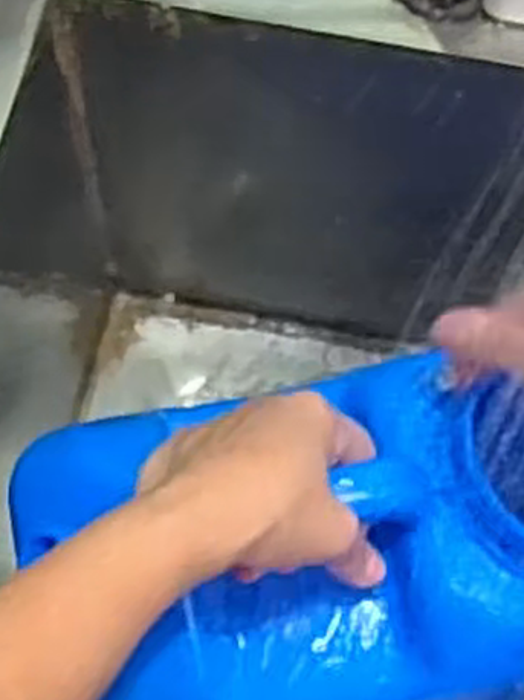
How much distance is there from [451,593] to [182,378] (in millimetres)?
486

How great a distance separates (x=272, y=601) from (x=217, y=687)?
0.146ft

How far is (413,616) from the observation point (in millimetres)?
532

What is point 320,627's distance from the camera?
53.7 centimetres

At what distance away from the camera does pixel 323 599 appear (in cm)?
53.9

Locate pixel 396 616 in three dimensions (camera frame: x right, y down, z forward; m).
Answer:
(0.062, 0.121, 0.537)

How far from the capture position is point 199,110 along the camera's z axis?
110.2 cm

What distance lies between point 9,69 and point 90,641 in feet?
1.161

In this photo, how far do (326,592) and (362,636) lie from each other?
1.02 inches

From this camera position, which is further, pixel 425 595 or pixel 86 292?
pixel 86 292

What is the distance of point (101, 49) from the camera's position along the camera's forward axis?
1054mm

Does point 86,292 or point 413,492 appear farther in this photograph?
point 86,292

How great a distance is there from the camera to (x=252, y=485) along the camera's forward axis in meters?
0.445

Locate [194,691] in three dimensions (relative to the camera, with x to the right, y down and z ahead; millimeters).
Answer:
(-29, 146, 507)

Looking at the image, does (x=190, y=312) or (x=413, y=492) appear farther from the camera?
(x=190, y=312)

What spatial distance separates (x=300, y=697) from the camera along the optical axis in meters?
0.536

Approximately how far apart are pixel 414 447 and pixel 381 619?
0.080 m

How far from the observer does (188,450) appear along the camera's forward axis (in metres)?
0.483

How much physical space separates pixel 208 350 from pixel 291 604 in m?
0.459

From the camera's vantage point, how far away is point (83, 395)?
38.56 inches

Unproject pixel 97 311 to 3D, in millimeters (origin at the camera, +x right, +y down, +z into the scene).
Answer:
(-139, -33, 986)
